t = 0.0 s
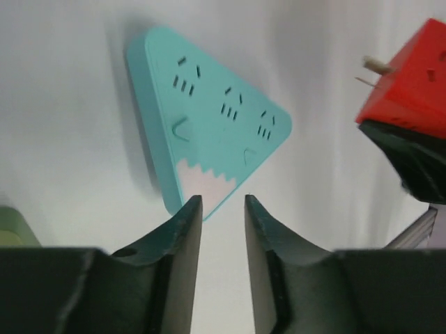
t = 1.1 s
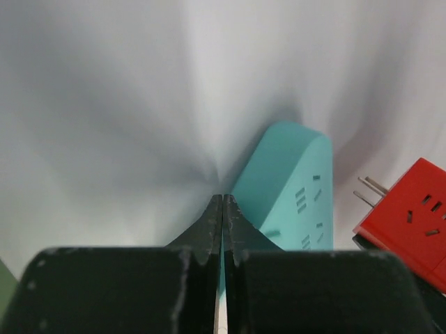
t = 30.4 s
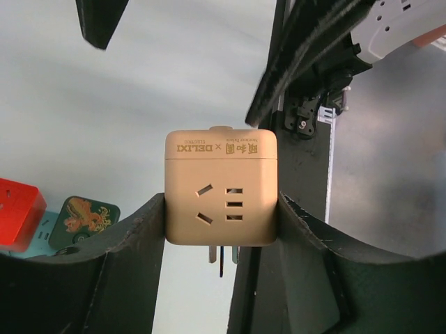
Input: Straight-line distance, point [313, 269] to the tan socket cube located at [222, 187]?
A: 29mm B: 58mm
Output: B
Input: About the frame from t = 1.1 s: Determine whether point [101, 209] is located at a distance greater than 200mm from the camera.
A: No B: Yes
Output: A
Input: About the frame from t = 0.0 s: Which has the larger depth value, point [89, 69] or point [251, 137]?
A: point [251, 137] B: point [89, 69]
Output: A
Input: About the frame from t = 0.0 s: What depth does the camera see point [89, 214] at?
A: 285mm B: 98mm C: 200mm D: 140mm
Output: C
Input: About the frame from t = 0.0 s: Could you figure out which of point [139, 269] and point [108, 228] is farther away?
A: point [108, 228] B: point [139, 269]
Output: A
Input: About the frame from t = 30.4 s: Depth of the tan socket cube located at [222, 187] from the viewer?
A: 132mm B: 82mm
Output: A
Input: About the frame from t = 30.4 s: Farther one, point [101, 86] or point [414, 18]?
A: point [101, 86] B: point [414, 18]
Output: A
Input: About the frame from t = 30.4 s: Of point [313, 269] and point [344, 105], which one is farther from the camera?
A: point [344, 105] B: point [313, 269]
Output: A
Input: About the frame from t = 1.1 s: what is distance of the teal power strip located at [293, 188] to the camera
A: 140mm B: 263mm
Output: A
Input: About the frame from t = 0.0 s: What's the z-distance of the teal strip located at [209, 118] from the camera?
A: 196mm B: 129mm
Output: A
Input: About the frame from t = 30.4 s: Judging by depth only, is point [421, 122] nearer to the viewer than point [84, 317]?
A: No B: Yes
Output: A
